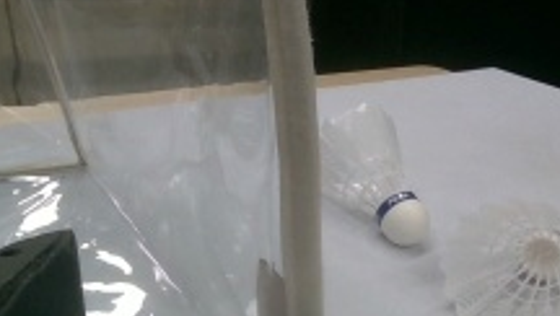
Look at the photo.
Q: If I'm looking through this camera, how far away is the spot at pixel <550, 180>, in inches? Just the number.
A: 15.8
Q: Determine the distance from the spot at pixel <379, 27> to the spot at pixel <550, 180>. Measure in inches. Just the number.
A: 39.8
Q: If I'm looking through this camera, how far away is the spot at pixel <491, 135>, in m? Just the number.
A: 0.479
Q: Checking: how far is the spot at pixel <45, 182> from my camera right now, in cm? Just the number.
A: 32.2
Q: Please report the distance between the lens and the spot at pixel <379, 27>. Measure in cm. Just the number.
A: 135.9
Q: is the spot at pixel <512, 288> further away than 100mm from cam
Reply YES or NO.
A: YES
